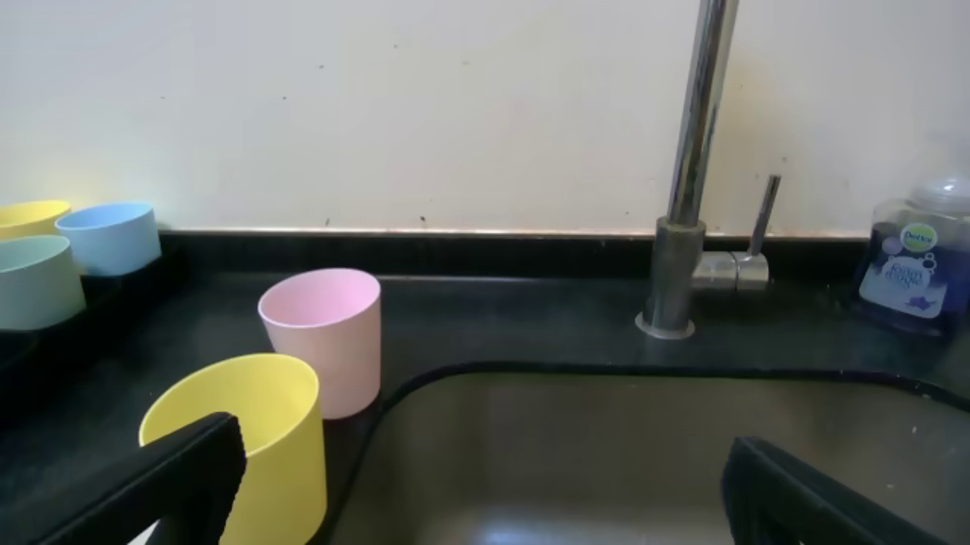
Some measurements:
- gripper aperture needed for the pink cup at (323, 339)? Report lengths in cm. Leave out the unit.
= 6.6
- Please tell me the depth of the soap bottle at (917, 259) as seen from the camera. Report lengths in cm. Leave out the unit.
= 38.6
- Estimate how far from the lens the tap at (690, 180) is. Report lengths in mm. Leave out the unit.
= 365
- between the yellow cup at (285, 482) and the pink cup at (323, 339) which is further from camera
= pink cup
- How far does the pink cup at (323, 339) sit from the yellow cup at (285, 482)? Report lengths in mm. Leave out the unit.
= 96
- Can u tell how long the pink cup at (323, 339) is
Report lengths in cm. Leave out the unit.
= 10.3
